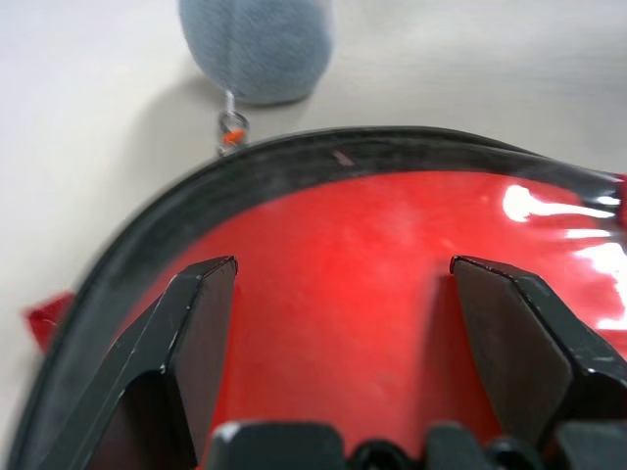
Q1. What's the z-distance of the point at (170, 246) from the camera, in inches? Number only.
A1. 4.7

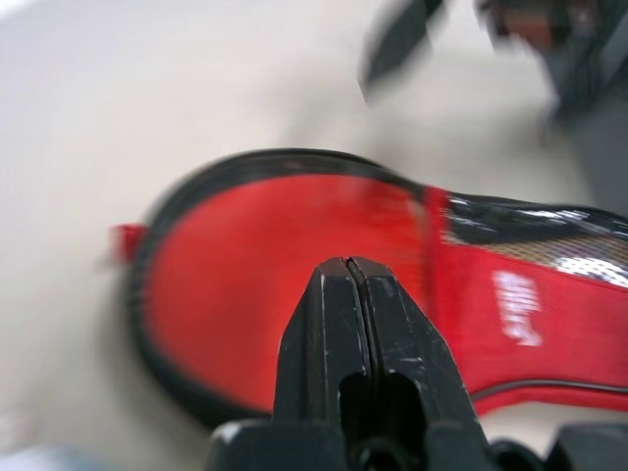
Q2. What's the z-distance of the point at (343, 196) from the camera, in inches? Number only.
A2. 8.4

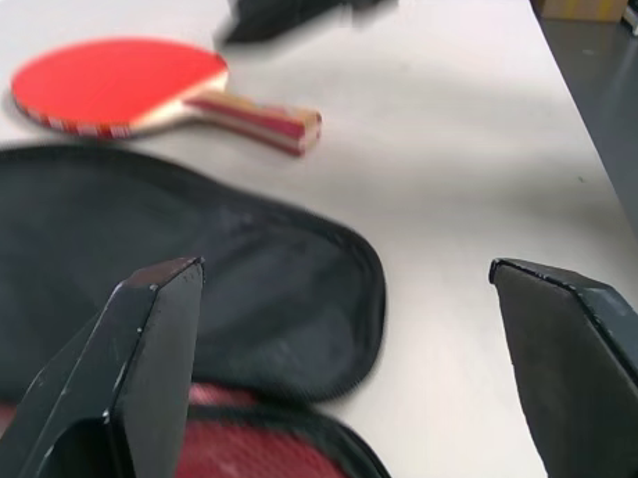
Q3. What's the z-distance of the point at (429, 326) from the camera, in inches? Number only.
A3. 10.6

